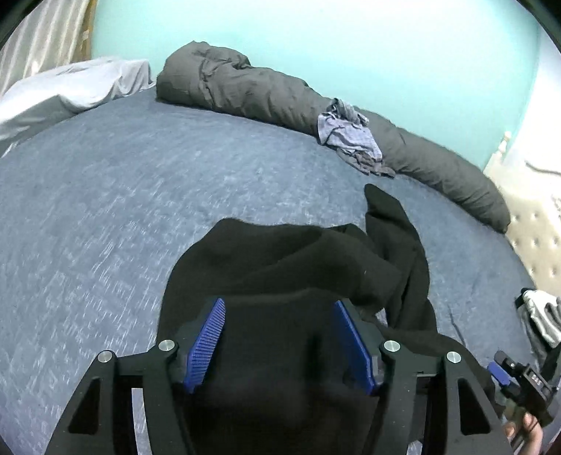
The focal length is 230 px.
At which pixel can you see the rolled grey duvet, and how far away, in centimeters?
[263,89], 63.6 centimeters

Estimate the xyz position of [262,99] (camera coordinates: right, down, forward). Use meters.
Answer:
(-0.056, -0.417, 0.644)

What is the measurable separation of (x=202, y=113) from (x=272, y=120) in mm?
232

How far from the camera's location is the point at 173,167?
0.363m

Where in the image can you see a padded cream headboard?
(535,225)

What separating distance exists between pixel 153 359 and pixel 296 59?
3.829 ft

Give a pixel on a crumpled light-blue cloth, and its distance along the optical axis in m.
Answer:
[351, 133], 0.678 m

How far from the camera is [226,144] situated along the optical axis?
0.499 meters

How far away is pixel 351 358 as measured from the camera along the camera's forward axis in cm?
8.2

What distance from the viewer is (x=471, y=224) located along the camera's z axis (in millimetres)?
685

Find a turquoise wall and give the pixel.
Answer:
(314,31)

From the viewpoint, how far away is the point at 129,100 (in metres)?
0.621

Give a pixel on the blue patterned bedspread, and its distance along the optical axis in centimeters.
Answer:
[113, 196], 26.3 centimeters

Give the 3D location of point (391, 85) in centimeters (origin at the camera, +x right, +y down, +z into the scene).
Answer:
(52.5, -68.2, 81.5)

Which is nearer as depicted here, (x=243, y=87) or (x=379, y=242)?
(x=379, y=242)

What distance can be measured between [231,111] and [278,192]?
45.6cm

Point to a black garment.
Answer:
[307, 254]

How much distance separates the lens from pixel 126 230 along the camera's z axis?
23.2cm

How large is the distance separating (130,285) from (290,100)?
690 mm

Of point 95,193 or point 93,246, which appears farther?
point 95,193

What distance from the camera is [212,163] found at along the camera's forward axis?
0.410 m

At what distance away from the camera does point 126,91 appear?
2.134 ft

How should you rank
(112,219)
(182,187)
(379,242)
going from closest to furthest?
(112,219), (182,187), (379,242)
